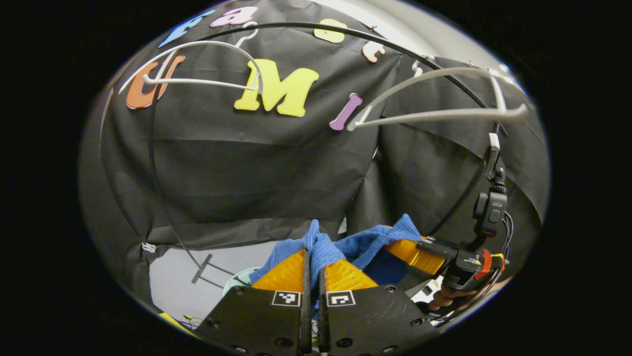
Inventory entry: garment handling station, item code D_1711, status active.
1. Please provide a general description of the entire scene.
The photo is a wide-angle, circular view in which a black gripper with yellow-orange fingers holds blue fabric near the bottom. Behind it hangs a black backdrop decorated with colourful letters, with pale hangers in front of it. Another device with yellow-orange and black parts is visible on the right.
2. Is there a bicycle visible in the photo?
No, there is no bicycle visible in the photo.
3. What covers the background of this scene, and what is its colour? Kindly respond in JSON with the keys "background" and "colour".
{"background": "creased sheet-like backdrop", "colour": "black"}
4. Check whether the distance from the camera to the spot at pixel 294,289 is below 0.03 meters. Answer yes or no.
No
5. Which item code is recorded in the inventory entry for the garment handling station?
D_1711
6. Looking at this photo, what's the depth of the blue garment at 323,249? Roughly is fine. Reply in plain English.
The photo places the blue garment at 323,249 at a depth of 0.13 meters.
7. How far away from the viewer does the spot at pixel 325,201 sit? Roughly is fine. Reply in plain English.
The photo places the spot at pixel 325,201 at a depth of 1.03 meters.
